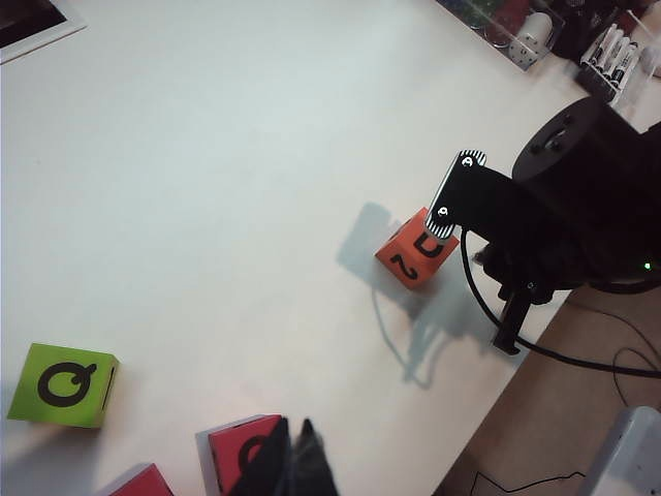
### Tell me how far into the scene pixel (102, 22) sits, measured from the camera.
Somewhere near 46.9 cm.

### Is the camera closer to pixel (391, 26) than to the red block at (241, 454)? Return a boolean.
False

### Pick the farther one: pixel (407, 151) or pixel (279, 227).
Pixel (407, 151) is the more distant one.

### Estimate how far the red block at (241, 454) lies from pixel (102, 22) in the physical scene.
Somewhere around 42.9 cm.

